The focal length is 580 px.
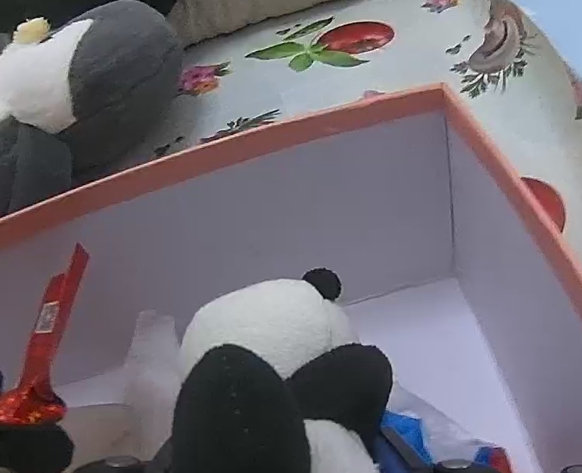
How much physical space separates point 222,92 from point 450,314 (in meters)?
0.29

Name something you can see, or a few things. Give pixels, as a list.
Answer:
- panda plush (273, 427)

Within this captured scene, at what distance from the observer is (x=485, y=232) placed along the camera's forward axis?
22.3 cm

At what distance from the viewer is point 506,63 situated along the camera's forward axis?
39.6 centimetres

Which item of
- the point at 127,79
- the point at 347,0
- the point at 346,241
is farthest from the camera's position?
the point at 347,0

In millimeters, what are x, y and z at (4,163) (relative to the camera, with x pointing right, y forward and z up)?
(-188, 349, 52)

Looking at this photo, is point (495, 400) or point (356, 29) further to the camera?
point (356, 29)

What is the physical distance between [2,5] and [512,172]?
19.31 inches

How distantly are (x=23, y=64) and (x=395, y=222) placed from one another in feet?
0.94

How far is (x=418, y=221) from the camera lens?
10.49 inches

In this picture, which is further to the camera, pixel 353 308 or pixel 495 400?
pixel 353 308

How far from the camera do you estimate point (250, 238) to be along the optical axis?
260 mm

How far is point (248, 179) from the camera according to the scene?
0.24 meters

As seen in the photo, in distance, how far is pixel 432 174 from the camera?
0.817 feet

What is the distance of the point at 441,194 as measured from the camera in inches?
10.13

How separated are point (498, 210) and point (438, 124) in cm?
5.0

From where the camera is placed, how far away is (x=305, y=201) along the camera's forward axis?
0.825 ft

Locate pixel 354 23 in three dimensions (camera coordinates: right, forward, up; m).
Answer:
(0.059, 0.517, 0.200)
